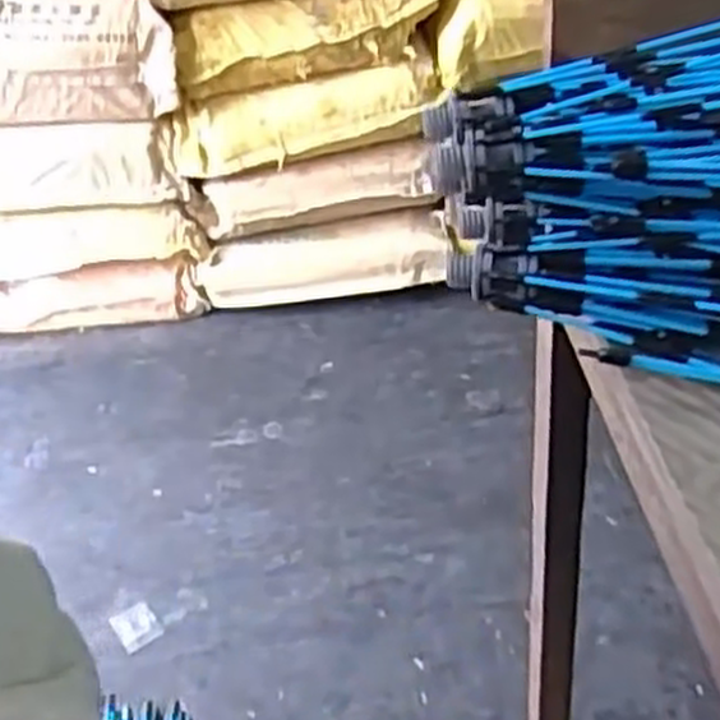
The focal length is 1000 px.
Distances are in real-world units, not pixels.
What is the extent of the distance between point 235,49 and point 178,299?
0.412 meters

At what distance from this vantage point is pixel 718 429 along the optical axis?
0.361 meters

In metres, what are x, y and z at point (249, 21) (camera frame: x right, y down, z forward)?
(-0.158, -0.484, 1.382)

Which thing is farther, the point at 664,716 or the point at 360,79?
the point at 360,79

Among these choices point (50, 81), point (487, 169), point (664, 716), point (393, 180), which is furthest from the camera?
point (393, 180)

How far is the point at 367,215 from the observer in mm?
1556

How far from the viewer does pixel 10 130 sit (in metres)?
1.427

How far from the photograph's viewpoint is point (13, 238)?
1.500 m

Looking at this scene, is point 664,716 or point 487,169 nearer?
point 487,169

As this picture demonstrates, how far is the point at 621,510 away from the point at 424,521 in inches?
9.77

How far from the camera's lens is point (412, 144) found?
1.494 meters

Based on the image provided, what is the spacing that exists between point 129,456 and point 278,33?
0.635 metres

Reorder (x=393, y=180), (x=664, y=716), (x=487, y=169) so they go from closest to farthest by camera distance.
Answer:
(x=487, y=169) < (x=664, y=716) < (x=393, y=180)

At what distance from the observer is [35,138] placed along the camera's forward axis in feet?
4.721

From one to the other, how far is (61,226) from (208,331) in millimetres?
277

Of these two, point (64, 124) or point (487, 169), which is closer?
point (487, 169)

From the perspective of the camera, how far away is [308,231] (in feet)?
5.118

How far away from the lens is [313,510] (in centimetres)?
134.2

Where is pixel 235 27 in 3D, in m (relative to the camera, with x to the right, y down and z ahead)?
(-0.178, -0.475, 1.384)

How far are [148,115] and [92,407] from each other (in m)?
0.439

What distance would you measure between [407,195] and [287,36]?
309 millimetres

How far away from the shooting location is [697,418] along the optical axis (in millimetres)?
367

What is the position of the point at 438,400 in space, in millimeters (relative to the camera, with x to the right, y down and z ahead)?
(114, 55, 1470)
